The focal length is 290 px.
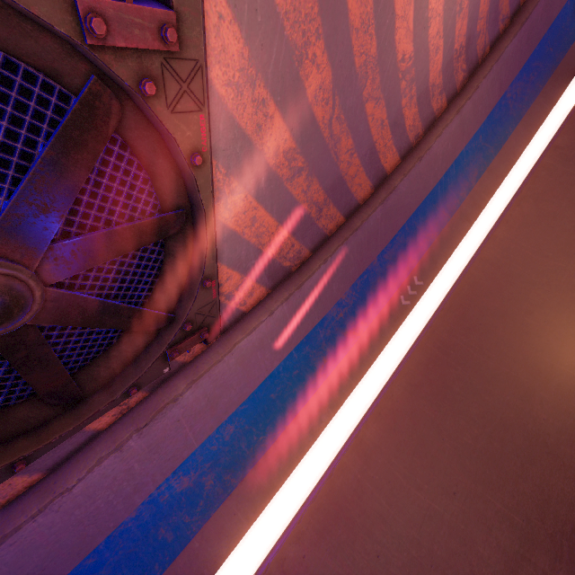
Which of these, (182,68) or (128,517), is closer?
(182,68)

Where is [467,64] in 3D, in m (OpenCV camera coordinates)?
(7.13, -8.83, 11.38)

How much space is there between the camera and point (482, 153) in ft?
41.9

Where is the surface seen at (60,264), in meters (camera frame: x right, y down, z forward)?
(-2.72, -0.27, 3.45)

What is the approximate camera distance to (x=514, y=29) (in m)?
12.0

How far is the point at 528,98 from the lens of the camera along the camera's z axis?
1326 centimetres

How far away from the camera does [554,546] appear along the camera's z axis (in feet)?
22.8

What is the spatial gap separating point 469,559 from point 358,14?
498 inches

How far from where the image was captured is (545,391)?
8.95 meters

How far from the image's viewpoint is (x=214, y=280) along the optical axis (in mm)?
5121

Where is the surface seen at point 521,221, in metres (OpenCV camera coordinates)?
(9.79, -2.76, 12.02)

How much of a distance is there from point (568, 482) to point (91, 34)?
504 inches

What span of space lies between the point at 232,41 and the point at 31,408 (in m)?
6.30

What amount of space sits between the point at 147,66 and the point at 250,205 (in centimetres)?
374

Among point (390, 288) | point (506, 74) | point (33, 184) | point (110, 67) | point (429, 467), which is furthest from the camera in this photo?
point (506, 74)

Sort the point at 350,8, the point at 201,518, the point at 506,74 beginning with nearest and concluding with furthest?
the point at 350,8, the point at 201,518, the point at 506,74

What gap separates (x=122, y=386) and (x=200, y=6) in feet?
17.3

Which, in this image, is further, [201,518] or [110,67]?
[201,518]

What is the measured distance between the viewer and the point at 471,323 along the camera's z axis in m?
10.4

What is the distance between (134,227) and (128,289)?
4.01ft

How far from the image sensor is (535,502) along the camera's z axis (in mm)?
7488

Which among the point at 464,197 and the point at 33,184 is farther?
the point at 464,197

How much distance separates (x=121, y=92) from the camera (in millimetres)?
3047
